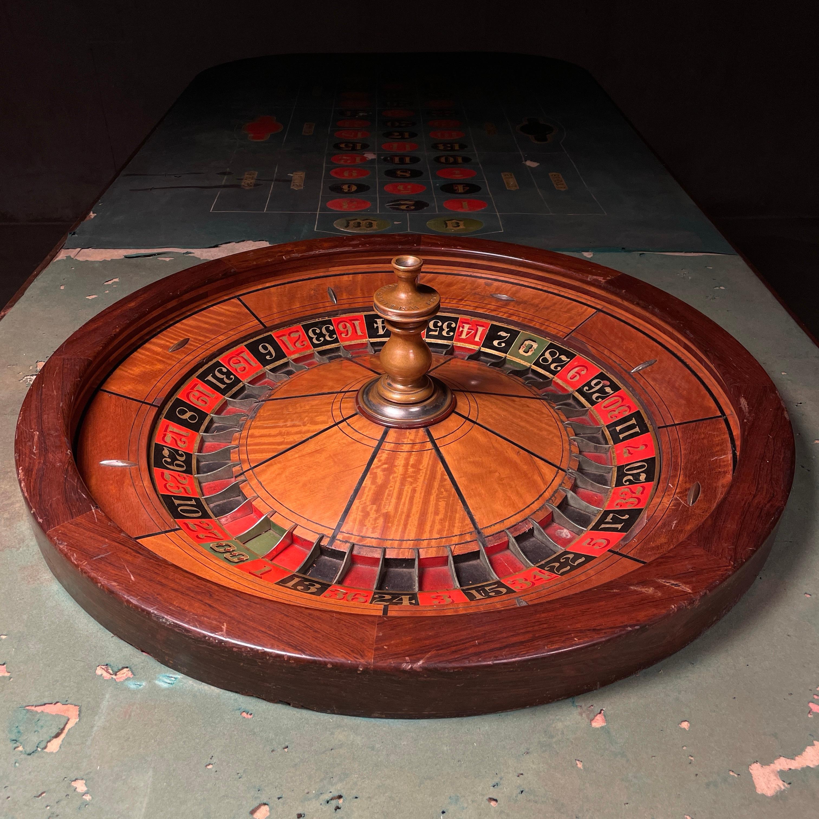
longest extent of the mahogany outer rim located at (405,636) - 68 cm
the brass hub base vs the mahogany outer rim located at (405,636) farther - the brass hub base
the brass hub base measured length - 11 cm
